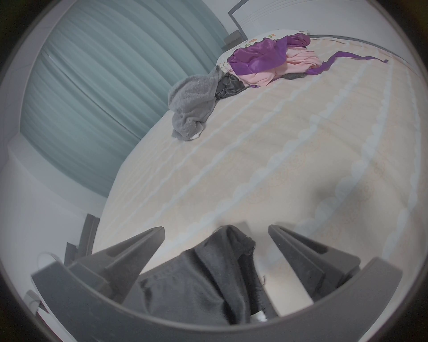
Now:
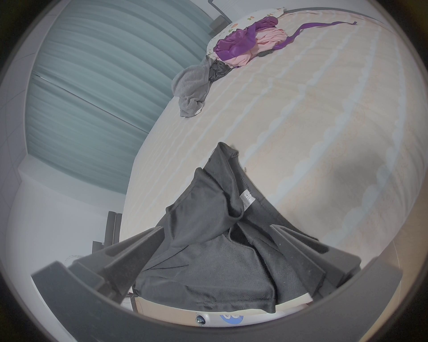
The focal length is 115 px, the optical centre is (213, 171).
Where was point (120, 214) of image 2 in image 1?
[98, 219]
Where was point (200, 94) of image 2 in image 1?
[201, 112]
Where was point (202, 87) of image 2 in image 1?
[205, 103]
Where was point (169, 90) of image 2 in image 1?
[166, 99]
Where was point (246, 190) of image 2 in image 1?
[259, 312]
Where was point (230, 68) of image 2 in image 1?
[244, 86]
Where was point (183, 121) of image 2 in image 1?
[174, 143]
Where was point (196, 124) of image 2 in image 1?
[189, 155]
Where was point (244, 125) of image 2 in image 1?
[270, 192]
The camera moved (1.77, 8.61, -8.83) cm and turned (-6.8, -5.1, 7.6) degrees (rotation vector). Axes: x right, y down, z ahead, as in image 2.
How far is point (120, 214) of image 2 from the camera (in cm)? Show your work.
In image 1: (98, 219)
Lens distortion: too large to triangulate
Depth by eye ~ 184.1 cm
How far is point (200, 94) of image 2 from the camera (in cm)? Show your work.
In image 1: (201, 112)
Lens distortion: too large to triangulate
Depth by eye ~ 37.5 cm
